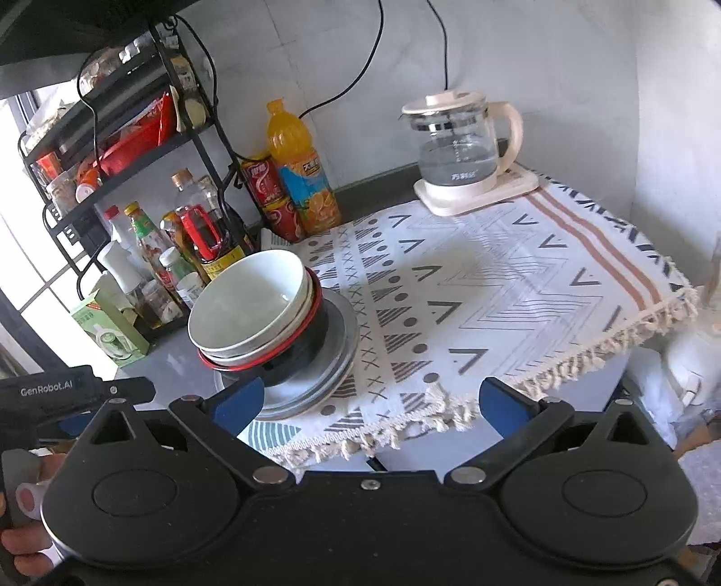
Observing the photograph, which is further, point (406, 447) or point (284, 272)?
point (406, 447)

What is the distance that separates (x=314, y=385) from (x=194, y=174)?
1.772 ft

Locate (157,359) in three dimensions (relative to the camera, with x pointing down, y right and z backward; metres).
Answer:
(0.120, -0.416, -0.554)

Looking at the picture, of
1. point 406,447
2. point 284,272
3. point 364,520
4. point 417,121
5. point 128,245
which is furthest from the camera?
point 128,245

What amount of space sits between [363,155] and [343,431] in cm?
56.4

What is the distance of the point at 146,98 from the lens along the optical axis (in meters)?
0.47

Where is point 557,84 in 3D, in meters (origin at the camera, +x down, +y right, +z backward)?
(-0.541, 0.474, -0.627)

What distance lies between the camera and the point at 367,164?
69.7cm

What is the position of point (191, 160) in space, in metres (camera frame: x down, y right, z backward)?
(-0.288, -0.375, -0.588)

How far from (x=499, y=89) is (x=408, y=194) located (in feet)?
1.14

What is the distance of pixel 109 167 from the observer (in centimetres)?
40.8

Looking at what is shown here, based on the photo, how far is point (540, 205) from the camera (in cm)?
53.8

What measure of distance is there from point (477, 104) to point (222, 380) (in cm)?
57.0

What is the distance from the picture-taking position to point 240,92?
53.6cm

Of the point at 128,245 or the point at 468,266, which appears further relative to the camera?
the point at 128,245

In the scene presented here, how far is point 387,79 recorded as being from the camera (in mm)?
582

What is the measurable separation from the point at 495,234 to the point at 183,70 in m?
0.63

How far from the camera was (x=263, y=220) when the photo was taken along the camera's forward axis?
671mm

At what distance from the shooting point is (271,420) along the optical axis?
0.35 meters

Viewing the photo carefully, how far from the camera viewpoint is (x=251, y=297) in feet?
1.37

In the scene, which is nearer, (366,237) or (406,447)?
(406,447)

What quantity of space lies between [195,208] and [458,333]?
450 millimetres

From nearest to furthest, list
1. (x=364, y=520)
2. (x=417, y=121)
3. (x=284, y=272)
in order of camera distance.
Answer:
(x=364, y=520)
(x=284, y=272)
(x=417, y=121)
